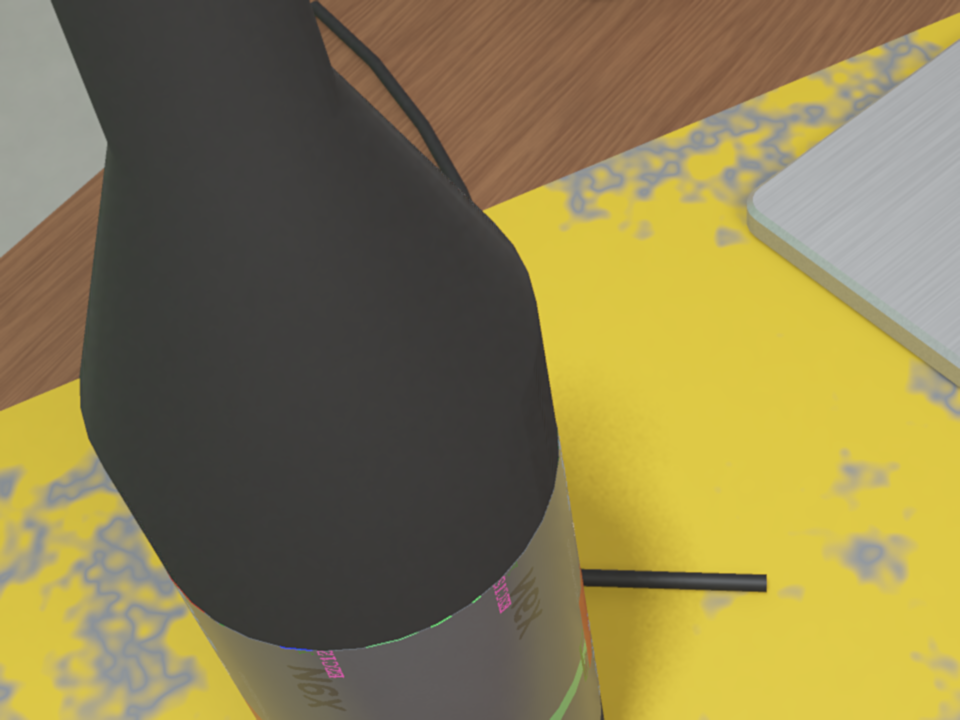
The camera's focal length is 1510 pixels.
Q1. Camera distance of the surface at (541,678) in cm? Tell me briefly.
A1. The surface at (541,678) is at a depth of 29.3 cm.

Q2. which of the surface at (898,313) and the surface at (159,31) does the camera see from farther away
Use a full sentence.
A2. Of the surface at (898,313) and the surface at (159,31), the more distant from the viewpoint is the surface at (898,313).

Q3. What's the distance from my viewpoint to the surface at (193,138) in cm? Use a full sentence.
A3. Seen from the camera, the surface at (193,138) lies at a depth of 18.8 cm.

